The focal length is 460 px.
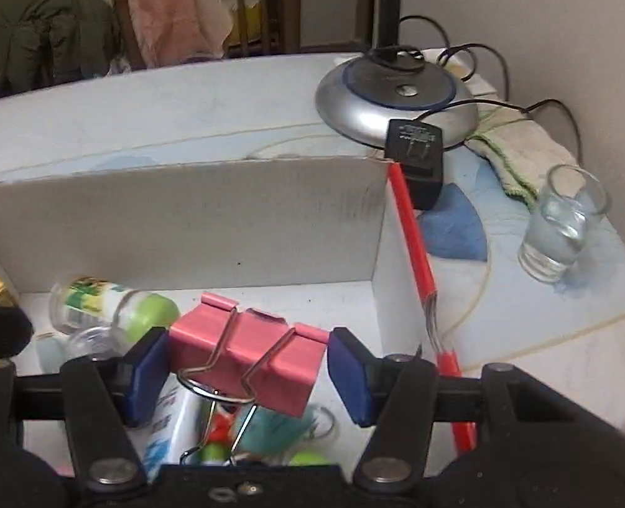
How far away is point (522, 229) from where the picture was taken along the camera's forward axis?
0.384m

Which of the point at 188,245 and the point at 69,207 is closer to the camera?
the point at 69,207

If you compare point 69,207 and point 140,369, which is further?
point 69,207

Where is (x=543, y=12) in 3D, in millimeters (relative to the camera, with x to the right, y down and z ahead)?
(311, -302, 488)

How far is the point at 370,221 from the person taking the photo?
29.7 cm

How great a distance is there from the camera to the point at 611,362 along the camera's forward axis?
296mm

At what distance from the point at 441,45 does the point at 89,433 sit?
0.849m

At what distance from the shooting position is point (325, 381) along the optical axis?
290 mm

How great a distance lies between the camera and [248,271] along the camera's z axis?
1.060 ft

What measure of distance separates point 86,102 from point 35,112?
0.249 ft

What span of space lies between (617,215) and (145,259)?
0.490 meters

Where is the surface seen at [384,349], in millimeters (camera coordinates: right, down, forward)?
(48, 63, 302)

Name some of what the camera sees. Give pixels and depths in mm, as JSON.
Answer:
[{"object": "pink binder clip", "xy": [243, 355], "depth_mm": 135}, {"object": "small bottle", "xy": [112, 306], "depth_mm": 266}]

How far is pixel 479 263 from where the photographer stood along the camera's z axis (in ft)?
1.174

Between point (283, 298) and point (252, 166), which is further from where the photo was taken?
point (283, 298)

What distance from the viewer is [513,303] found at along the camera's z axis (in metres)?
0.334

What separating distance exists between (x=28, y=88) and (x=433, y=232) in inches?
50.49

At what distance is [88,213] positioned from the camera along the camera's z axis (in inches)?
10.67
